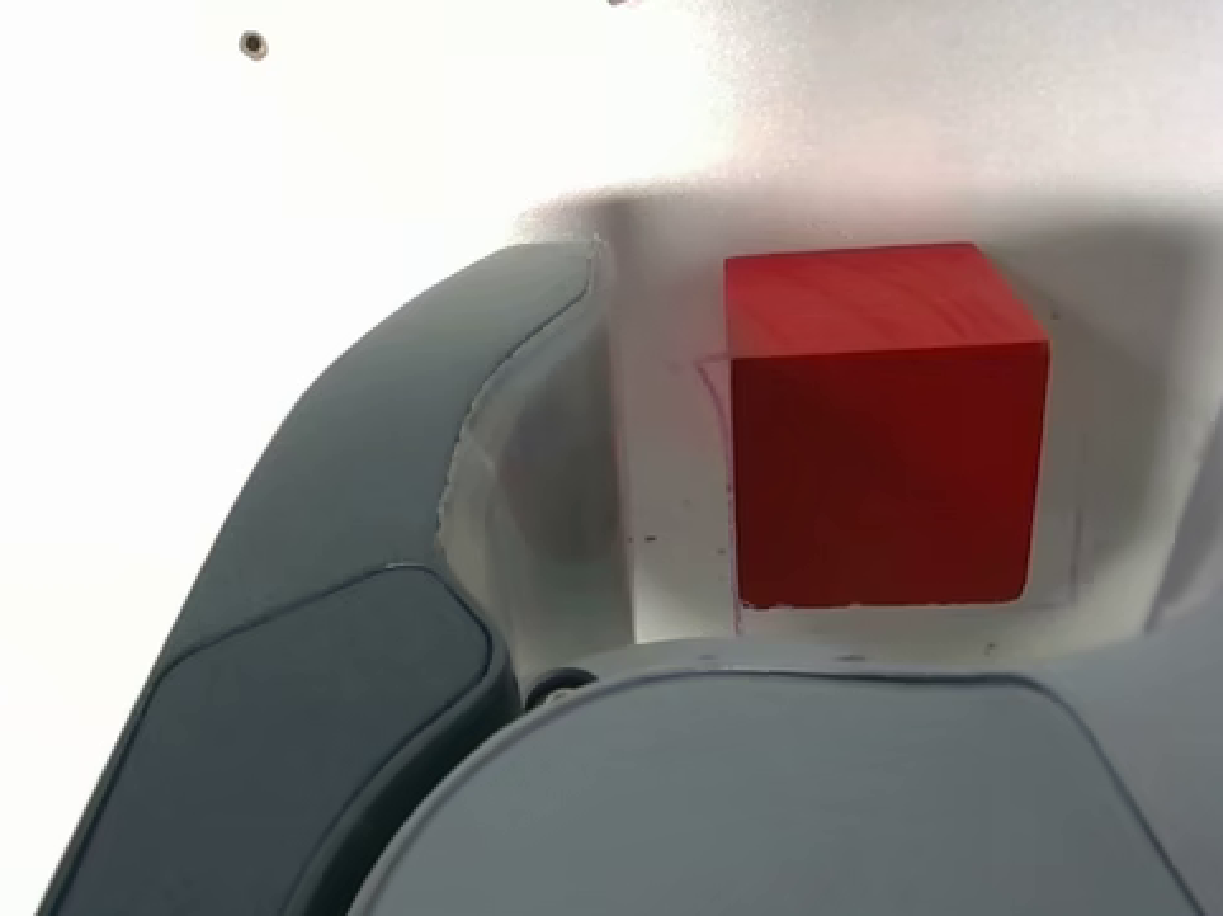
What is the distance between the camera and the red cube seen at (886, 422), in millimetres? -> It's 128 millimetres away.
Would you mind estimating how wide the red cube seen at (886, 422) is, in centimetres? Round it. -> Around 4 centimetres, I'd say.
